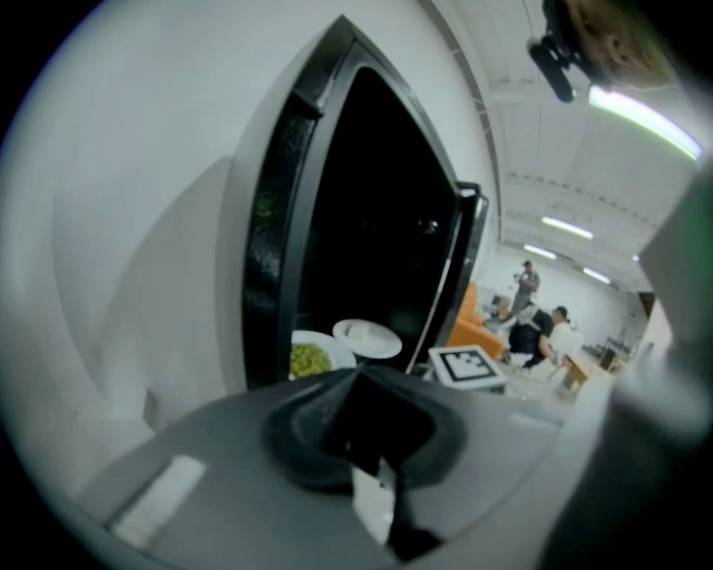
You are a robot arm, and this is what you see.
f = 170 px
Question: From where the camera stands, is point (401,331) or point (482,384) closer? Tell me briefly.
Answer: Point (482,384) is closest.

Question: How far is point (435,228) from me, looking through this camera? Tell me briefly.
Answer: It's roughly 32.8cm from the lens.

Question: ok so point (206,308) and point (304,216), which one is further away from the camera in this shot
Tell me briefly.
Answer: It would be point (206,308).

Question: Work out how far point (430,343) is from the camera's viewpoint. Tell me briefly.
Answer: It's roughly 35.5cm from the lens.

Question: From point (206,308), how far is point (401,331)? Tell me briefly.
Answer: Roughly 48.9cm.

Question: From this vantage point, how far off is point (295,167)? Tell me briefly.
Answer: 7.7cm from the camera.

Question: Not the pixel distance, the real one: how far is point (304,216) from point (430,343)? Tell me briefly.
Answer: Around 37.2cm.

